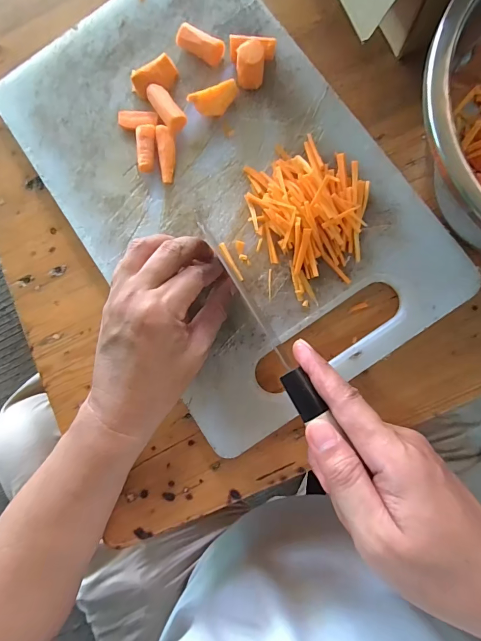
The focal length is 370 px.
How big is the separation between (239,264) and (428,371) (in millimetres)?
175

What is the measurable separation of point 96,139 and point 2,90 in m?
0.108

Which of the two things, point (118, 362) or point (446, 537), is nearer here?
point (446, 537)

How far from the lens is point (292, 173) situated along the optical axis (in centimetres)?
29.6

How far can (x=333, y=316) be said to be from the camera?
30.2 centimetres

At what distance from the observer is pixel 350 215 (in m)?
0.289

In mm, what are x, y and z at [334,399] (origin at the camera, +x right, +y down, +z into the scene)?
(54, 46, 211)

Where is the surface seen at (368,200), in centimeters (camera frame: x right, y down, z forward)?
(10.5, -9.9, 29.9)

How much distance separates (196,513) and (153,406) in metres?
0.114

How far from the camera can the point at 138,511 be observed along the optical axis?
30.3 cm

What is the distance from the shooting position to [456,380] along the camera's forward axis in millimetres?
289

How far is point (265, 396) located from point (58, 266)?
8.62 inches

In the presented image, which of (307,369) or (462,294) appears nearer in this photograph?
(307,369)

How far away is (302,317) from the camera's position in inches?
11.56

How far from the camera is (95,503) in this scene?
0.267 m

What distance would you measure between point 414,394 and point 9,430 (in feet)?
1.404

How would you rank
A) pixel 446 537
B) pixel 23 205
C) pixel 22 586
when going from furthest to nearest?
pixel 23 205
pixel 22 586
pixel 446 537

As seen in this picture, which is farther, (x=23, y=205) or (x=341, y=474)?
(x=23, y=205)

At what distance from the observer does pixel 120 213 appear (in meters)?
0.318

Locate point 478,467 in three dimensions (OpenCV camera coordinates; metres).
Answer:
(0.286, 0.176, 0.439)

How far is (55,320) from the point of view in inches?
12.87

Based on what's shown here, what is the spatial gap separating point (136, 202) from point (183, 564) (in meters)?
0.381

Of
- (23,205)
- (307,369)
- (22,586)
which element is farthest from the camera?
(23,205)
